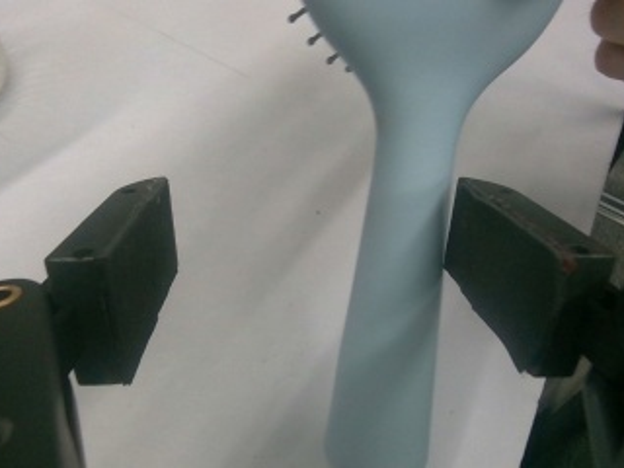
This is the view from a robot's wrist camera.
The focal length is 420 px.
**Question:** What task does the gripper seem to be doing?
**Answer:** Picking up a hairbrush

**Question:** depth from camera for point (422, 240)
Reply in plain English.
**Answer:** Measured from the camera, point (422, 240) is 4.2 inches away.

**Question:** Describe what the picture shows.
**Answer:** Two dark gripper jaws are open on either side of a pale blue brush lying on a white surface, with part of a person's fingers at the upper right.

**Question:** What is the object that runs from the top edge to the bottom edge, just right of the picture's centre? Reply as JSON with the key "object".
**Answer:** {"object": "light blue hairbrush"}

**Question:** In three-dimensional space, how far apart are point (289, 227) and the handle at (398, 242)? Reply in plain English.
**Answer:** From point (289, 227) to the handle at (398, 242) it is 4.0 inches.

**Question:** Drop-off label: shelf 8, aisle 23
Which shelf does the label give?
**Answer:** Shelf 8

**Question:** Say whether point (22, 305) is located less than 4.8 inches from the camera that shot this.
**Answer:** yes

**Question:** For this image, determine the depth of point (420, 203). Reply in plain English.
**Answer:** The distance between the camera and point (420, 203) comes out to 4.3 inches.

